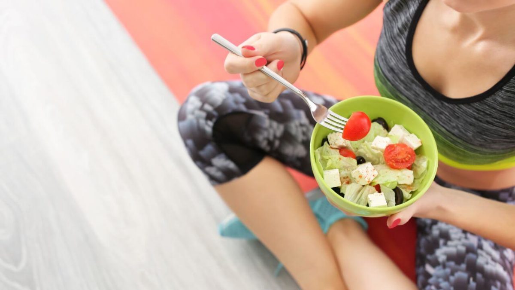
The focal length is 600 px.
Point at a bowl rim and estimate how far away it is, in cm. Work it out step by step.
Position in the image: (369, 208)
Edges: (309, 149), (437, 167)
Size in pixels = sqrt((437 - 309)^2 + (167 - 149)^2) = 129 px
Physical size ≈ 14.1 cm
Depth = focal length * physical size / size in pixels = 600 * 14.1 / 129 = 65.6 cm
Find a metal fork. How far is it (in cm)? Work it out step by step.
Position in the image: (314, 108)
Edges: (213, 35), (343, 128)
Size in pixels = sqrt((343 - 213)^2 + (128 - 35)^2) = 160 px
Physical size ≈ 18.8 cm
Depth = focal length * physical size / size in pixels = 600 * 18.8 / 160 = 70.5 cm
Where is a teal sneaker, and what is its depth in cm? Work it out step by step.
Position in the image: (317, 208)
Edges: (219, 232), (360, 217)
Size in pixels = sqrt((360 - 219)^2 + (232 - 217)^2) = 142 px
Physical size ≈ 23.5 cm
Depth = focal length * physical size / size in pixels = 600 * 23.5 / 142 = 99.3 cm
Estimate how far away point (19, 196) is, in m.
1.088
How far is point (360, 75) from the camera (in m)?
1.172
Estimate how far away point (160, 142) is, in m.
1.147
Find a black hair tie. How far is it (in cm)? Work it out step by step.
Position in the image: (301, 41)
Edges: (287, 28), (307, 58)
Size in pixels = sqrt((307 - 287)^2 + (58 - 28)^2) = 36 px
Physical size ≈ 4.7 cm
Depth = focal length * physical size / size in pixels = 600 * 4.7 / 36 = 78.3 cm
